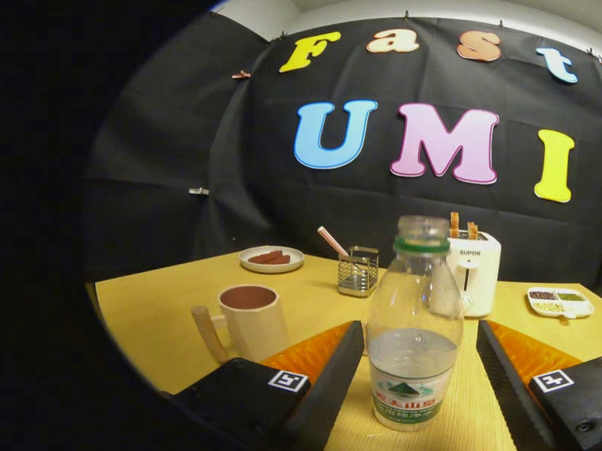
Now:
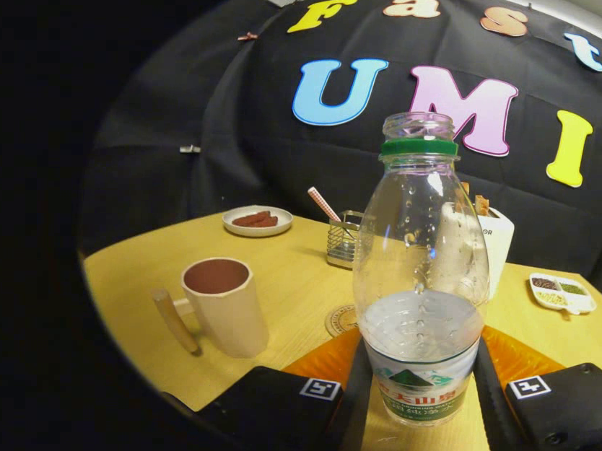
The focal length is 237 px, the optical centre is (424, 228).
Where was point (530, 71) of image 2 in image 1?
[509, 94]
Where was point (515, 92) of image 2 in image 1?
[496, 119]
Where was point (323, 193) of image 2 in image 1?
[331, 231]
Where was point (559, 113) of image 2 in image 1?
[540, 133]
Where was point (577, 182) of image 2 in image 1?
[566, 198]
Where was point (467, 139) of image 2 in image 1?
[457, 171]
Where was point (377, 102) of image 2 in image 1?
[372, 144]
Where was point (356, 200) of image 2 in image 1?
[359, 232]
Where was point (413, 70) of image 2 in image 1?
[401, 109]
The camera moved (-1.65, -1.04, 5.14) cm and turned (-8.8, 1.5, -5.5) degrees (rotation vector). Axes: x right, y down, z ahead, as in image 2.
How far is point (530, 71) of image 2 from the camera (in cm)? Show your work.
Same point in image 1: (509, 94)
Lens distortion: too large to triangulate
Depth ~ 56.5 cm
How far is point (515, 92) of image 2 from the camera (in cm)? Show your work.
Same point in image 1: (496, 119)
Lens distortion: too large to triangulate
Depth ~ 58.6 cm
